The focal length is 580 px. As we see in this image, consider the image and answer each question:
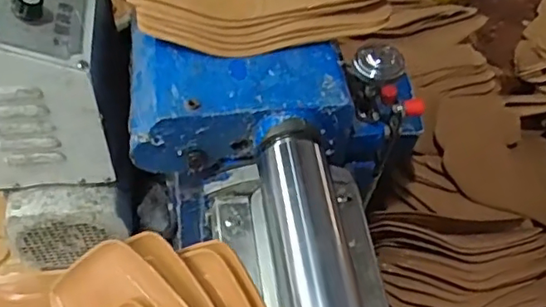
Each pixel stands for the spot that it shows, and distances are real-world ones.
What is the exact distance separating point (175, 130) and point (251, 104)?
0.062 m

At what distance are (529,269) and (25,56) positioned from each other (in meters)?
0.584

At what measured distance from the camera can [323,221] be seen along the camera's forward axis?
1.343 ft

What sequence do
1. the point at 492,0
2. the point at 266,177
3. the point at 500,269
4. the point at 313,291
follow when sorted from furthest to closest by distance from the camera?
the point at 492,0, the point at 500,269, the point at 266,177, the point at 313,291

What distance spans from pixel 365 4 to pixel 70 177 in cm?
33.8

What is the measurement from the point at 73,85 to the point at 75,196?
152 mm

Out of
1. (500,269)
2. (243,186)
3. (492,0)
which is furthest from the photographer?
(492,0)

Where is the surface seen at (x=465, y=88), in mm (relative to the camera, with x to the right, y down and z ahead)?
(242, -82, 744)

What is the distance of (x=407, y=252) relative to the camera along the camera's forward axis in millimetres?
641

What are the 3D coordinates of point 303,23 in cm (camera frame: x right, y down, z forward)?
(2.5, -10.7, 47.7)

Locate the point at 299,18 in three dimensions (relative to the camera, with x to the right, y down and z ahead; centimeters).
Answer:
(2.2, -11.0, 47.5)

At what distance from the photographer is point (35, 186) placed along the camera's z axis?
591mm

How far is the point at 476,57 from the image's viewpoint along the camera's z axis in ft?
2.534

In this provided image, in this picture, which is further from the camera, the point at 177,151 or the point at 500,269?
the point at 500,269

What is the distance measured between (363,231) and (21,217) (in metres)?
0.347

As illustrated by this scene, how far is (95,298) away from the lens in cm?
26.7

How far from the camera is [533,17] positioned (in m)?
1.050

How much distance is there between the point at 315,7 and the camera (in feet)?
1.550

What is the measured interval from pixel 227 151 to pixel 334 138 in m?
0.089

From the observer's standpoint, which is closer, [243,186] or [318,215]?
[318,215]

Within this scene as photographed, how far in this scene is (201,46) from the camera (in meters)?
0.479

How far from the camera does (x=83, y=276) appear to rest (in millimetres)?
269

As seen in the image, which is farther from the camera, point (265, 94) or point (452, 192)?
point (452, 192)
